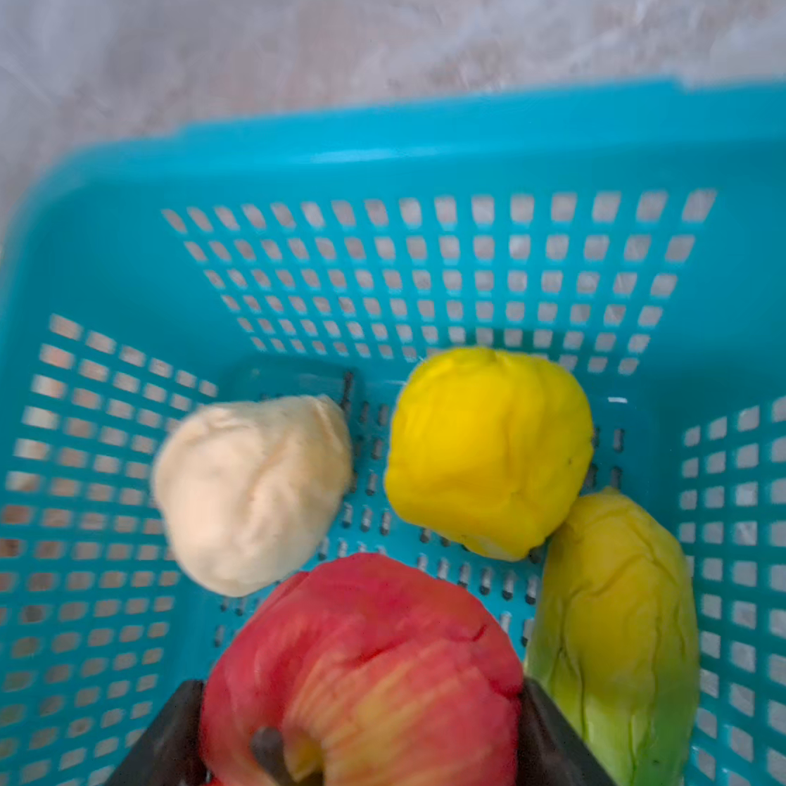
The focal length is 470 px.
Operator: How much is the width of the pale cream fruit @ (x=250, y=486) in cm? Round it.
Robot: 7
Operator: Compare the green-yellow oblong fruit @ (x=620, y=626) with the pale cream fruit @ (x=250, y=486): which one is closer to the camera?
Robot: green-yellow oblong fruit
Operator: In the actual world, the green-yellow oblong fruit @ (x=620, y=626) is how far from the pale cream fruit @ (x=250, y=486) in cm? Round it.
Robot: 12
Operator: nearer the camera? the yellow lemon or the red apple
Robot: red apple
